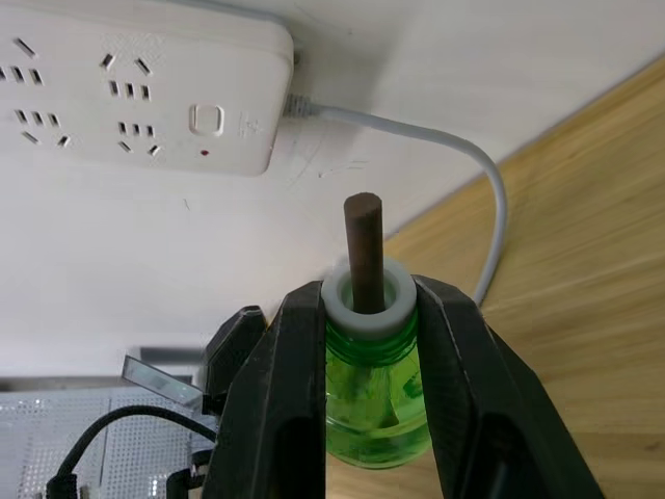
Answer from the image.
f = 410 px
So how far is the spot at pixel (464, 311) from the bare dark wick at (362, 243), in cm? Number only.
2.4
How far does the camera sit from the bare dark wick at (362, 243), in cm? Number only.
8.1
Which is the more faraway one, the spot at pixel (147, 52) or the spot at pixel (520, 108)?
spot at pixel (520, 108)
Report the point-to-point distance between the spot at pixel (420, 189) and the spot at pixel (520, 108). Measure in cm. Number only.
10.1
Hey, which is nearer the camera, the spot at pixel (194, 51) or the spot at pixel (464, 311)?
spot at pixel (464, 311)
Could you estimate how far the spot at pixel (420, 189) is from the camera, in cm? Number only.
32.9
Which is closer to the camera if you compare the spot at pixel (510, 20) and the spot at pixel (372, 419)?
spot at pixel (372, 419)
